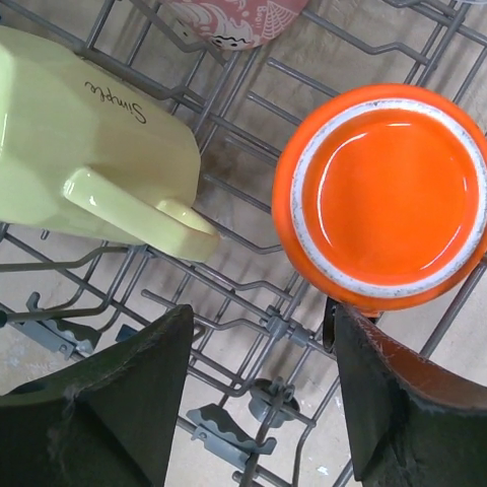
Measured along the camera's axes, the move that sends the pale yellow-green mug at column 62, row 151 to where the orange cup at column 387, row 193 is comes to 0.118 m to the right, 0.016 m down and 0.002 m back.
Moving the orange cup over to the pink mug at column 233, row 24 requires a horizontal shift in the frame to the left.
the on-screen vertical direction for getting the pale yellow-green mug at column 62, row 151 to the pink mug at column 233, row 24 is up
